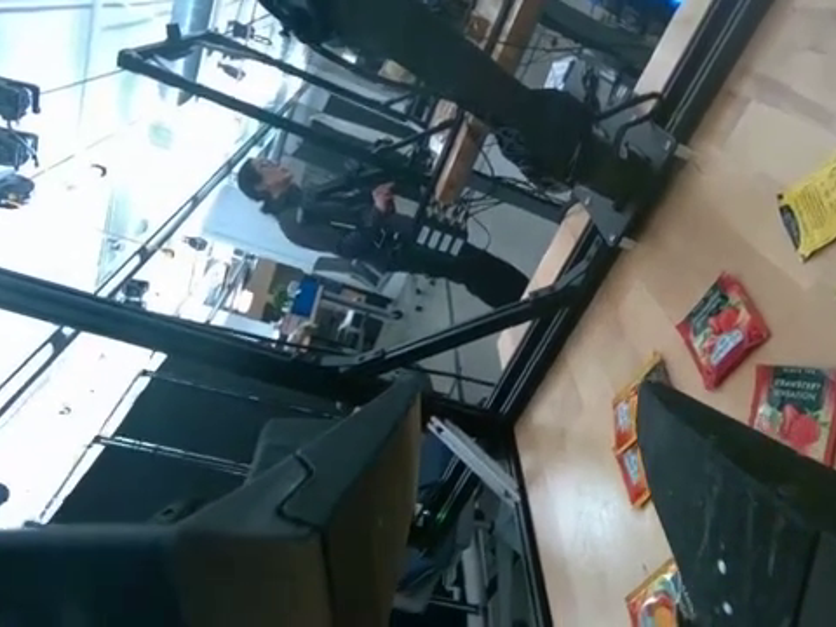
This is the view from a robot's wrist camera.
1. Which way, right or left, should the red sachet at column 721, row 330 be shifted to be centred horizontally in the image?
left
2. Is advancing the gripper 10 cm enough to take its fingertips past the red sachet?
no
